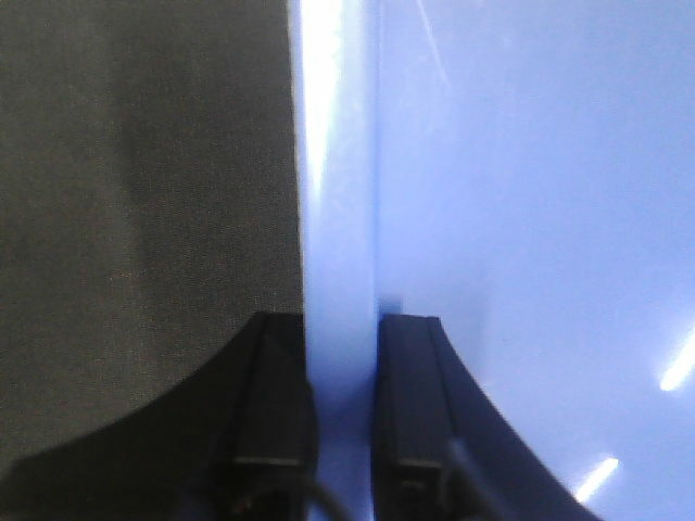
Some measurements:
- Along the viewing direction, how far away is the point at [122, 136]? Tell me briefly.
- The point at [122, 136] is at a depth of 30.6 cm.
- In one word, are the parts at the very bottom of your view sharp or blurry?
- Blurry
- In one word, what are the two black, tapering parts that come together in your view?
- Gripper
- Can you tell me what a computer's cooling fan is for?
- It moves air over the hot parts to keep the computer from overheating.
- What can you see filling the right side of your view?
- It is a smooth, shiny, pale blue object with a raised edge.
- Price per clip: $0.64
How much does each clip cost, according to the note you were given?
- Each clip costs $0.64.
